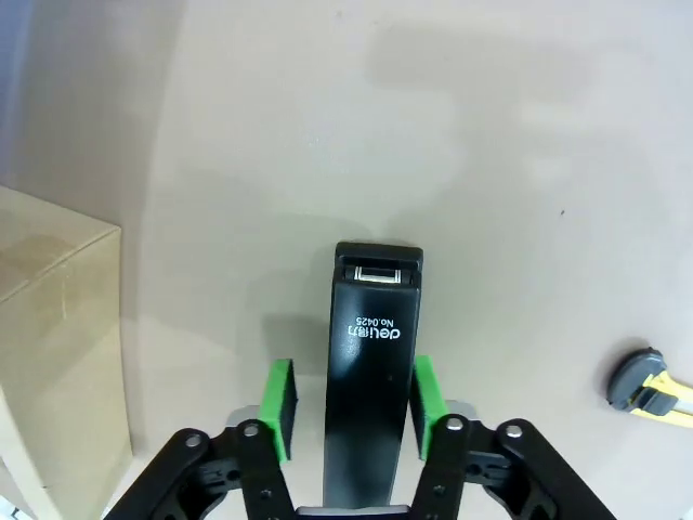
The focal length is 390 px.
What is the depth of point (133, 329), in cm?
17.6
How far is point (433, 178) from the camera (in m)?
0.13
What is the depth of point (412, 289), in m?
0.12
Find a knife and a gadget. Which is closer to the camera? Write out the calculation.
Knife: pixel (648, 388), depth ≈ 14.9 cm
Gadget: pixel (375, 368), depth ≈ 12.0 cm
Comparison: 12.0 < 14.9
Closer: gadget
